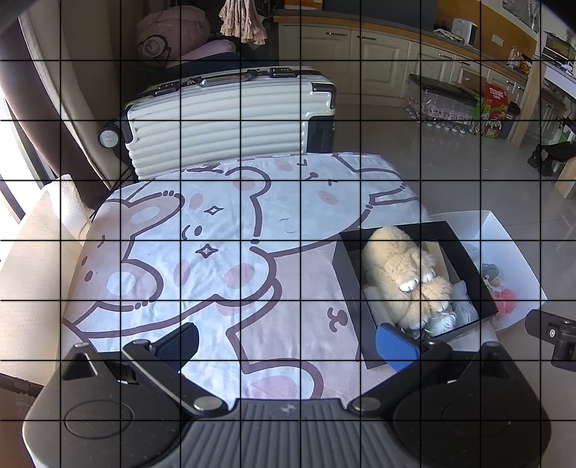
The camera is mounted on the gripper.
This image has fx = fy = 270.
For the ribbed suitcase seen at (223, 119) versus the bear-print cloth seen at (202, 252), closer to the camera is the bear-print cloth.
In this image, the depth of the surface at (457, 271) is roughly 0.37 meters.
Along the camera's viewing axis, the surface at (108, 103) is 0.50 meters out.
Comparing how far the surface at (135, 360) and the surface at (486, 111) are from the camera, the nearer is the surface at (135, 360).
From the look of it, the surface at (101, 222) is 0.50 meters from the camera.
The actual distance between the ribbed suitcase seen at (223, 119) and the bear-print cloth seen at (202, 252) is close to 0.30 meters.
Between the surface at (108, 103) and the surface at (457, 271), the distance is 0.87 meters.
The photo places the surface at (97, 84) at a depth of 0.43 meters.
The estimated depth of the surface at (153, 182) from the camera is 0.55 meters.
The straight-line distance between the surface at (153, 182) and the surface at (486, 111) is 1.74 meters.
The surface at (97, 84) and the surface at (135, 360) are 0.72 meters apart.
